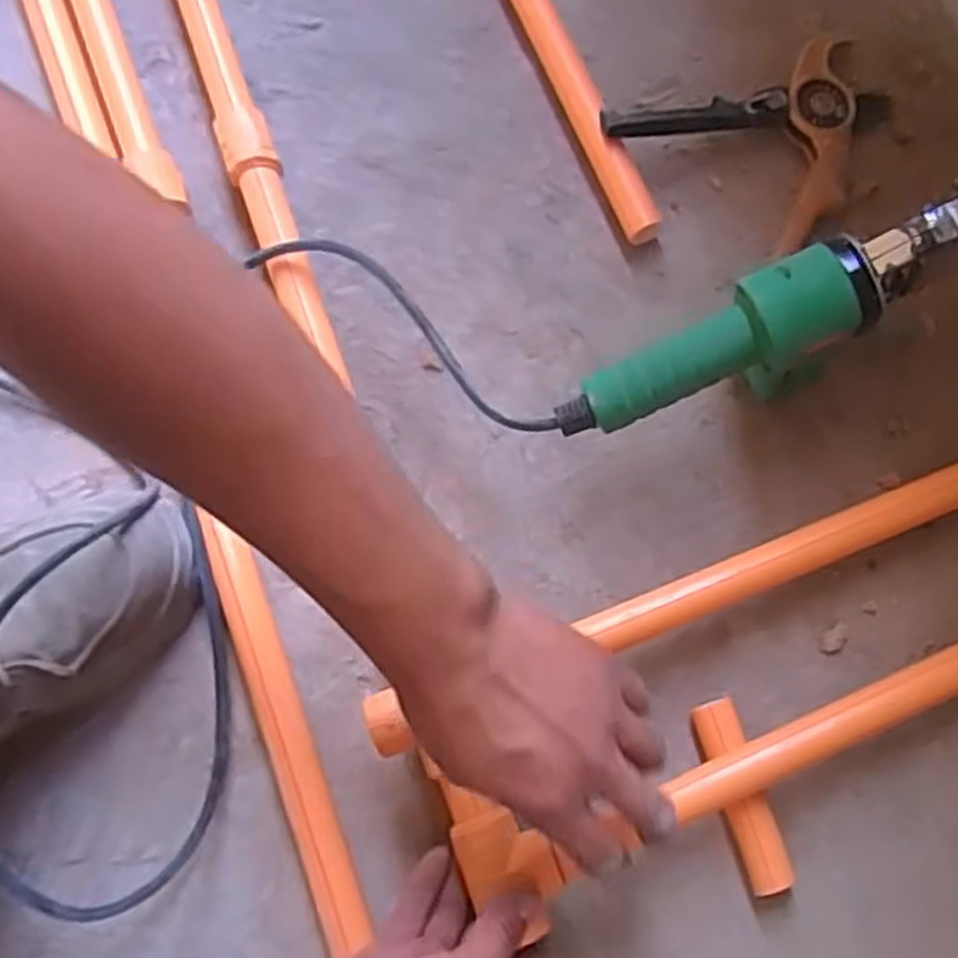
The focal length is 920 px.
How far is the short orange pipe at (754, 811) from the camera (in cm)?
53.2
